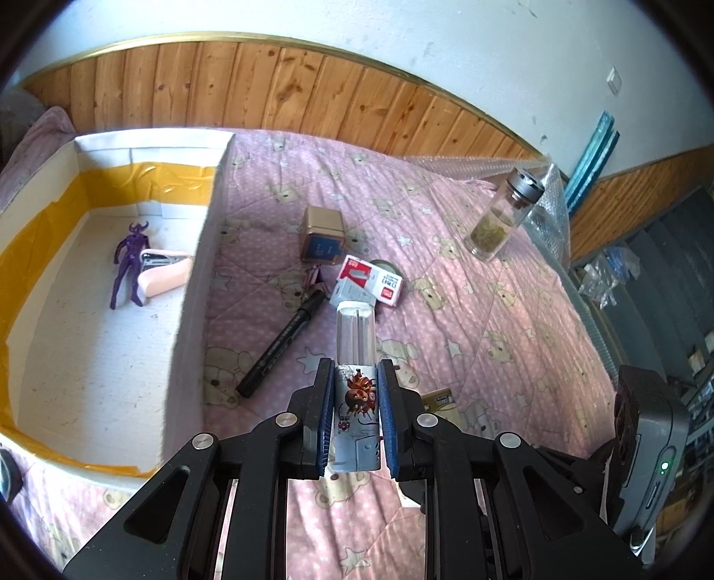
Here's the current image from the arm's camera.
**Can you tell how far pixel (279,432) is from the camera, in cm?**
7.2 cm

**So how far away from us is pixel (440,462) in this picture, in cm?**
5.9 cm

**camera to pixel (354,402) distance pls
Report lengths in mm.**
107 mm

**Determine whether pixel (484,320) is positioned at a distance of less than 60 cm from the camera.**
yes

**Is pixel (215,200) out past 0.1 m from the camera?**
yes

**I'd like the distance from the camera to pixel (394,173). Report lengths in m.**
0.583 m

